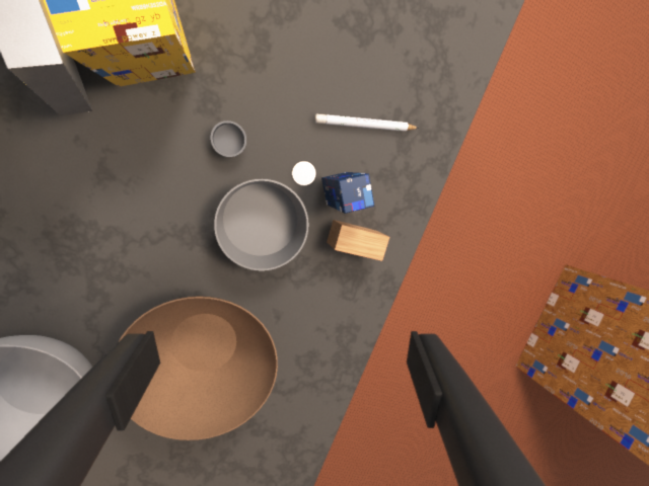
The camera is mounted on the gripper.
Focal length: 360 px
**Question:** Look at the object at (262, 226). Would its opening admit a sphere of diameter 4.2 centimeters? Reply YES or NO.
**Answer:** YES.

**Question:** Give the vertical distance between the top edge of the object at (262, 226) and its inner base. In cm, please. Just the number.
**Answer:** 3.7

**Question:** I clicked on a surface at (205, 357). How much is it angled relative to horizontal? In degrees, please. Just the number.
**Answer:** 0

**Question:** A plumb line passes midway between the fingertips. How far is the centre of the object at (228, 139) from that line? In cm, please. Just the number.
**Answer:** 9.1

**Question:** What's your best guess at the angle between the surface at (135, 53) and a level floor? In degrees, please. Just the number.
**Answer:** 90

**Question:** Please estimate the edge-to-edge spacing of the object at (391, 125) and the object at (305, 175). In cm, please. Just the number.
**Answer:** 4.1

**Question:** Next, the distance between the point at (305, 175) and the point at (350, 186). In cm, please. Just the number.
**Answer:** 7.8

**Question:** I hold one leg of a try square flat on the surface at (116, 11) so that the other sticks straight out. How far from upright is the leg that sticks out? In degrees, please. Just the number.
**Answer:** 0

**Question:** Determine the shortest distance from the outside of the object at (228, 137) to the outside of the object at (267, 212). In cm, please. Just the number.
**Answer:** 2.8

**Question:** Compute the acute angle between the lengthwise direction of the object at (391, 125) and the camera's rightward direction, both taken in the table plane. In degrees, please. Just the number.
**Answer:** 4

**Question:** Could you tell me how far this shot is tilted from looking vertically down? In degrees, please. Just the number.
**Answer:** 18

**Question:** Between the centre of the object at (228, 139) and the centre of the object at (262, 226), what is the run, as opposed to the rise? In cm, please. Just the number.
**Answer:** 8.7

